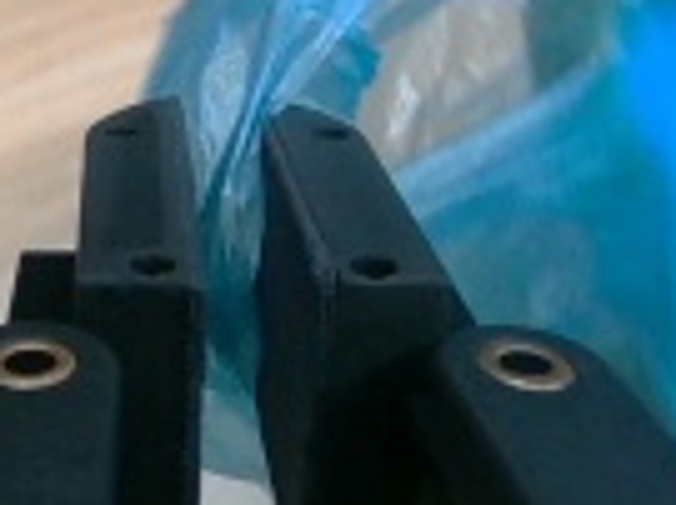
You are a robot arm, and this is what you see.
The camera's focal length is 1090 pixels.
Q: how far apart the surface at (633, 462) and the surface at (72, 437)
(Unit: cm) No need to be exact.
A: 3 centimetres
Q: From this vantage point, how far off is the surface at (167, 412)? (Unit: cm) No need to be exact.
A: 8 centimetres
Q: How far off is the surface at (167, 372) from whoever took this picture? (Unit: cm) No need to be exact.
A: 8 centimetres
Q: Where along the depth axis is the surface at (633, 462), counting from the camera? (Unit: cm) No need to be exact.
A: 7 centimetres
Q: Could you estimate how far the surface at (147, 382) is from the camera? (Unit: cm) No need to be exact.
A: 8 centimetres
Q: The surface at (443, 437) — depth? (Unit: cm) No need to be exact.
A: 8 centimetres
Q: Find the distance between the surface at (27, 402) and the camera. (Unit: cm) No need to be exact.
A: 7 centimetres
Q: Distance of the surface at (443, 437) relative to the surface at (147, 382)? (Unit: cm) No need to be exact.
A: 2 centimetres
